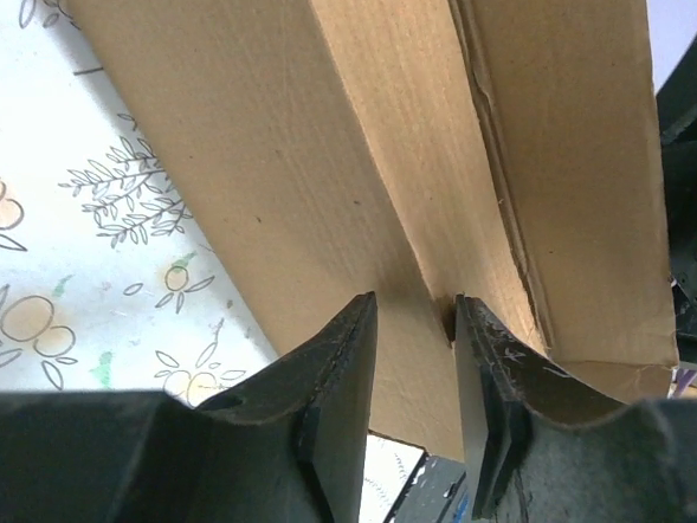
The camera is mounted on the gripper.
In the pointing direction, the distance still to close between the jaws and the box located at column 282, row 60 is 2.3 cm.
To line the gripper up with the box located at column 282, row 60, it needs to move 3.0 cm left.
